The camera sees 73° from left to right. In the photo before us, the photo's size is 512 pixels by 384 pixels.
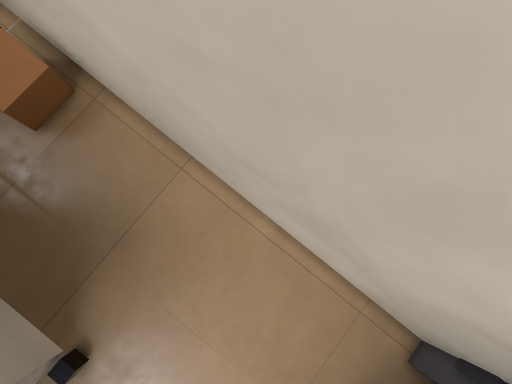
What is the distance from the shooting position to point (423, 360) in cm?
135.6

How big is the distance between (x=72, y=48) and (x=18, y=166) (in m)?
0.545

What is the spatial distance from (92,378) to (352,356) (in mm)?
1022

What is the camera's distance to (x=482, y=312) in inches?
24.93

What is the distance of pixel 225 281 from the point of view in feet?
4.671

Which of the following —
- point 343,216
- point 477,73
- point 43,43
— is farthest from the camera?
point 43,43

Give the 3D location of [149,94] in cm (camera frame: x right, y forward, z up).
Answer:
(-30.9, 101.4, 28.3)

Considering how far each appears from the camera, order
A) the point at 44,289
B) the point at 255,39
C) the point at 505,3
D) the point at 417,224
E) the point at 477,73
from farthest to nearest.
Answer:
the point at 44,289
the point at 417,224
the point at 255,39
the point at 477,73
the point at 505,3

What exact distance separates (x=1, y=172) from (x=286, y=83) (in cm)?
146.8

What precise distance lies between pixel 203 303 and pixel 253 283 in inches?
8.50

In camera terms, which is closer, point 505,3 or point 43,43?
point 505,3

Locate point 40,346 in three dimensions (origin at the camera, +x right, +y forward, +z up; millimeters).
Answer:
(-738, 1194, -529)

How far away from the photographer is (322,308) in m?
1.438

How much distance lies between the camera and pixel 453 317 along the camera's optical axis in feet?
2.629

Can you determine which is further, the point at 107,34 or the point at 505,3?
the point at 107,34

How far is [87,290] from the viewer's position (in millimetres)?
1378

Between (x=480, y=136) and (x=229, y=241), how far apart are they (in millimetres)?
1232

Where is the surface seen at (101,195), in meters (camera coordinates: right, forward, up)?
(-0.636, 1.436, -0.014)

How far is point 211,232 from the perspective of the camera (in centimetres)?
144.8

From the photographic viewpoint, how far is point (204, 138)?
39.72 inches

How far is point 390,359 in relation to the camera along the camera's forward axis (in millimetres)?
1429

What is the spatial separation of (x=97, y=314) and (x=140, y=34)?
45.01 inches

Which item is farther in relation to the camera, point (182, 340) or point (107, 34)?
point (182, 340)
